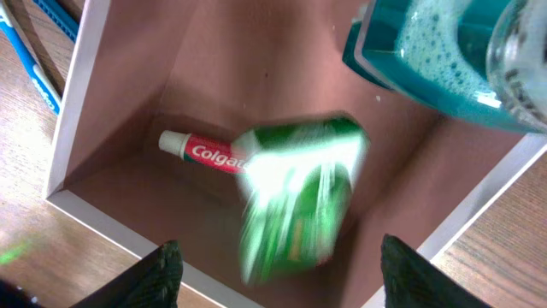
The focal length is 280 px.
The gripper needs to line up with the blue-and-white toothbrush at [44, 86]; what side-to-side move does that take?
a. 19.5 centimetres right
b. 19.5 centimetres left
b. 19.5 centimetres left
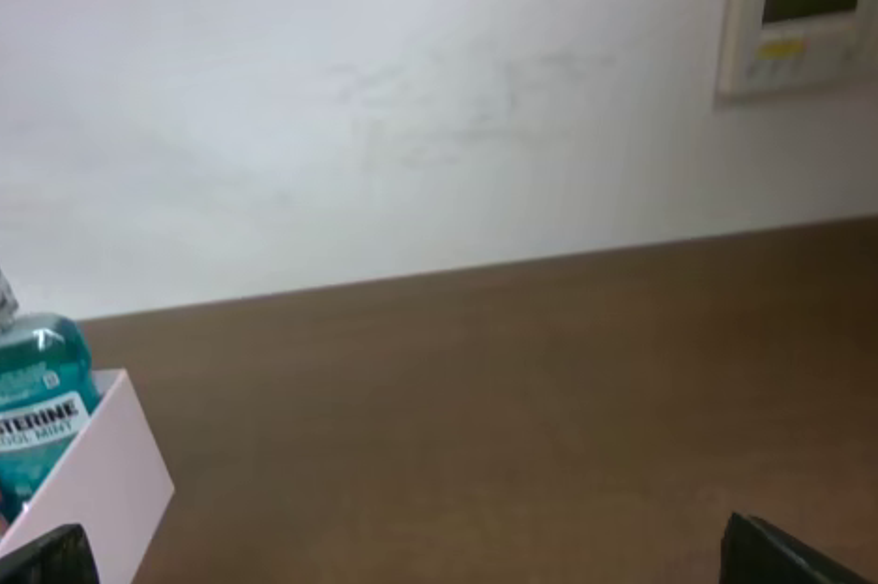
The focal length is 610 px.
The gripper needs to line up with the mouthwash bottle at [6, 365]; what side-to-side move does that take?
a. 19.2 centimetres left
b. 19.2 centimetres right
a. 19.2 centimetres left
